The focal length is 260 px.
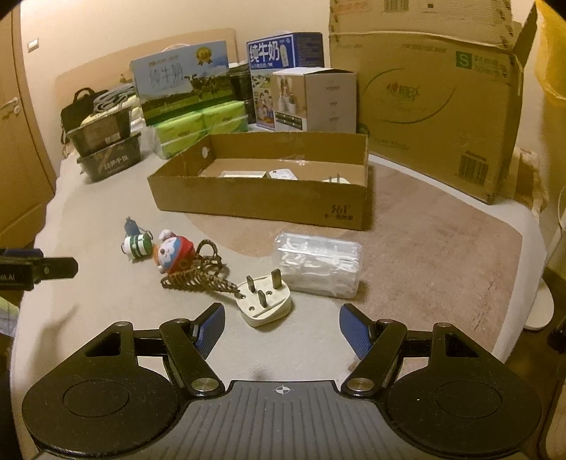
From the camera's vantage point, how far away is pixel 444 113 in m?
0.35

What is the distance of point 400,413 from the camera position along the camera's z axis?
0.147 ft

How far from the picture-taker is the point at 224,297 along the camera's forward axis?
27.2 centimetres

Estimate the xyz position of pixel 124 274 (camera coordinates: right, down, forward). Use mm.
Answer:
(-213, 40, 307)

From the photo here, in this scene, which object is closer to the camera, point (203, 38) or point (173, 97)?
point (173, 97)

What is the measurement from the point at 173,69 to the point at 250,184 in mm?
513

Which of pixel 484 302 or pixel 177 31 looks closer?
pixel 484 302

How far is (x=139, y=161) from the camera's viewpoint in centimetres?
66.0

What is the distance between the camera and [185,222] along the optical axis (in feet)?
1.26

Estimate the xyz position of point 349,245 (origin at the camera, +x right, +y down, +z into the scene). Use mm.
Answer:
(60, 0, 238)

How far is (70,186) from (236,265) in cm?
71.4

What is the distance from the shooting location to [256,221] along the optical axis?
0.37 metres

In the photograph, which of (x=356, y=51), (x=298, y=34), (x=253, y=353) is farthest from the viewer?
(x=298, y=34)

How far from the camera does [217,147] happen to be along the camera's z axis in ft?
1.79

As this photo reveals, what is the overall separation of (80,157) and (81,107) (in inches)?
39.20

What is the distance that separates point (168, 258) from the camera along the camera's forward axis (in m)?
0.27

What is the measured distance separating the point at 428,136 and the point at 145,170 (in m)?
0.65

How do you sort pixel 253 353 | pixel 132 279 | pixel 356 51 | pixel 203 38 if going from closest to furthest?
1. pixel 253 353
2. pixel 132 279
3. pixel 356 51
4. pixel 203 38

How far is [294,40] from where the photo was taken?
18.40 inches

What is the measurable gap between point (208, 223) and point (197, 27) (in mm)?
1870

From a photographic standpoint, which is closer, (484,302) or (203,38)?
(484,302)

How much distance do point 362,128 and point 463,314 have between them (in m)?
0.45

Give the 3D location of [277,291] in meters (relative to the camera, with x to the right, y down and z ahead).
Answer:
(-0.006, 0.044, 0.249)
